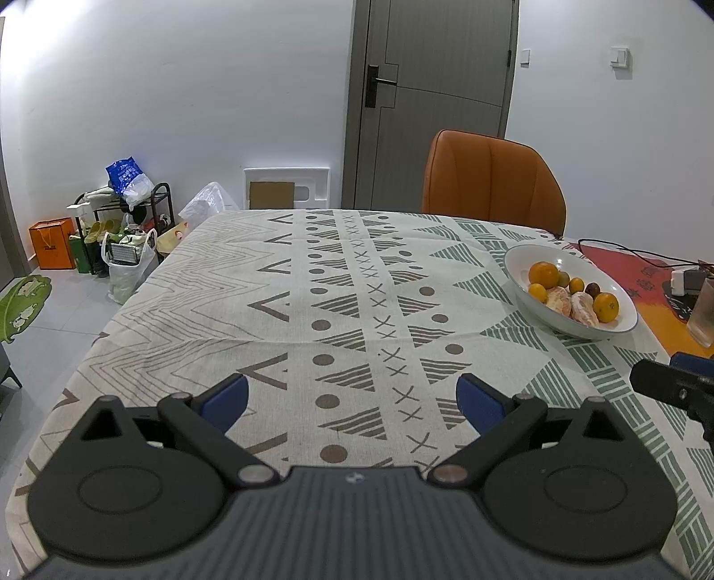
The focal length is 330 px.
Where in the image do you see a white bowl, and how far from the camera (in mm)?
[527,263], 431 mm

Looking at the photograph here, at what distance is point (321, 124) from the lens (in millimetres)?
1538

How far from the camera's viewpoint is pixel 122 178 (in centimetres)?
138.0

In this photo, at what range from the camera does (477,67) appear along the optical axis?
1375 mm

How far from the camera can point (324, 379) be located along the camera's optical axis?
268 millimetres

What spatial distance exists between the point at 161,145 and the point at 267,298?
5.697ft

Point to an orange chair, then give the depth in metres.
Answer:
[491, 178], 0.841 metres

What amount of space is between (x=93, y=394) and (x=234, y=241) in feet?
1.009

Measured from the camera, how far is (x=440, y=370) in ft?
0.933

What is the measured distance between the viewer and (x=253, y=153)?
1.588m

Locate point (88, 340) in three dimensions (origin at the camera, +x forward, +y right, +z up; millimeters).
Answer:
(1218, -1287, -203)

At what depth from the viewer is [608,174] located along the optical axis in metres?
0.888

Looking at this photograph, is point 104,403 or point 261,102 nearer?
point 104,403

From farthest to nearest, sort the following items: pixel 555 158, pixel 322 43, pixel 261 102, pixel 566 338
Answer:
1. pixel 261 102
2. pixel 322 43
3. pixel 555 158
4. pixel 566 338

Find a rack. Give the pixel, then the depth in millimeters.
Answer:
(120,223), 1577 millimeters

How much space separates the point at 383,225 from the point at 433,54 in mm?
1433

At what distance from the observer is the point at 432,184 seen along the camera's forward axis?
0.742 meters

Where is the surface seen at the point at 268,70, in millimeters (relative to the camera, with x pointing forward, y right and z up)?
(1348, -434, 1151)

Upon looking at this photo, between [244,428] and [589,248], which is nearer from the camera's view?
[244,428]

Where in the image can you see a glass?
(703, 312)

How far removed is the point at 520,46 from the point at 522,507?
79.92 inches
